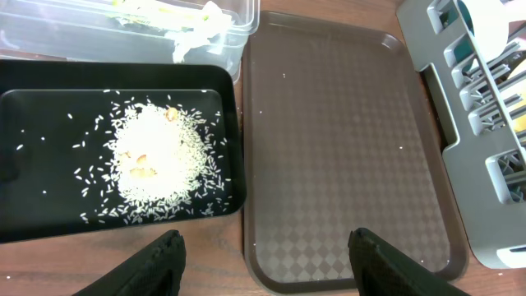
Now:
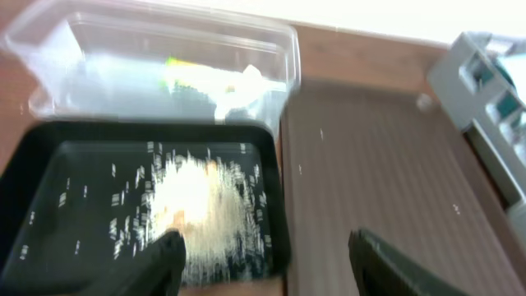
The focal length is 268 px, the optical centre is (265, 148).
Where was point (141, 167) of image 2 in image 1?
[99, 116]
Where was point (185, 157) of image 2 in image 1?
[145, 105]
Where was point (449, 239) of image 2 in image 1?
[390, 175]
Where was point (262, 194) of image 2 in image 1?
[223, 139]
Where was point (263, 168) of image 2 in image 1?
[224, 114]
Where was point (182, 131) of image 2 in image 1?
[138, 75]
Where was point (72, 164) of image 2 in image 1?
[24, 112]
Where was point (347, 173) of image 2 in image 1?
[305, 116]
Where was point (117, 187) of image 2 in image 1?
[76, 137]
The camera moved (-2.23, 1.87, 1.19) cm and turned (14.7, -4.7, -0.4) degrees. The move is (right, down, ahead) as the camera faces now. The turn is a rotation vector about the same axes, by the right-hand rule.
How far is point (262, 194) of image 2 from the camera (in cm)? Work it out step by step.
Same point in image 1: (223, 139)
Lens distortion: small
Corrected for the turn = (223, 139) rotated by (-14.7, 4.7, 0.4) degrees = (244, 208)
Disparity in x = 244 - 262 = -18 px
Pixels from centre = 244 - 265 = -21 px
Depth = (focal length * move right - pixels from centre * move ahead) / disparity = (268 * (-2.23) - (-21) * 1.19) / (-18) = (-597.64 - (-24.99)) / (-18) = -572.65 / (-18) = 31.8 cm
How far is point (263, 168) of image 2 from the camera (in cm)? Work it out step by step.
Same point in image 1: (224, 114)
Lens distortion: small
Corrected for the turn = (224, 114) rotated by (-14.7, 4.7, 0.4) degrees = (246, 183)
Disparity in x = 246 - 263 = -17 px
Pixels from centre = 246 - 265 = -19 px
Depth = (focal length * move right - pixels from centre * move ahead) / disparity = (268 * (-2.23) - (-19) * 1.19) / (-17) = (-597.64 - (-22.61)) / (-17) = -575.03 / (-17) = 33.8 cm
